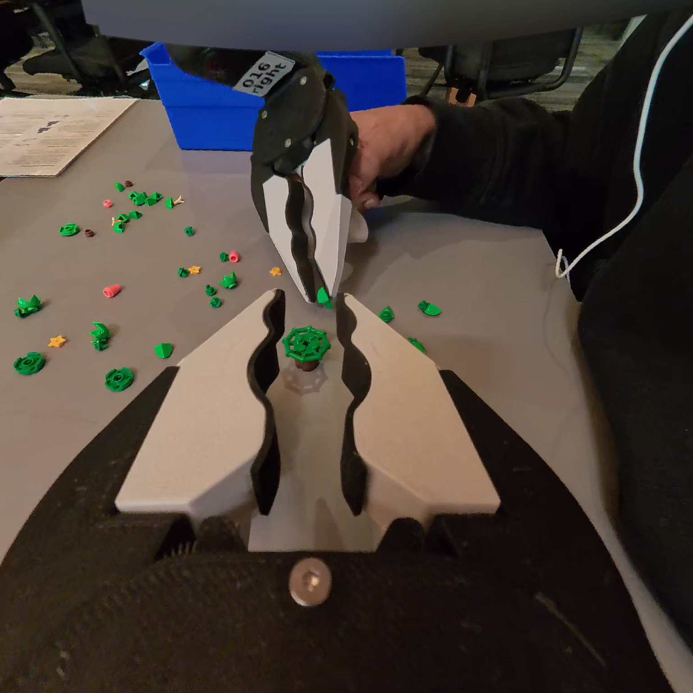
Question: How far off is the spot at (499, 263) from whoever took this picture? Reply in plain English.
Answer: Measured from the camera, the spot at (499, 263) is 32.1 cm away.

Question: How far off is the spot at (463, 500) from whoever took this picture? Reply in plain English.
Answer: Measured from the camera, the spot at (463, 500) is 6.8 cm away.

Question: How far off is the spot at (151, 163) from whoever took this picture? Reply in plain English.
Answer: Measured from the camera, the spot at (151, 163) is 41.4 cm away.

Question: How far off is the spot at (253, 337) from whoever took this picture? Reply in plain English.
Answer: Measured from the camera, the spot at (253, 337) is 10.5 cm away.

Question: How far off is the spot at (345, 179) from whoever took this picture? Reply in plain English.
Answer: Measured from the camera, the spot at (345, 179) is 23.1 cm away.

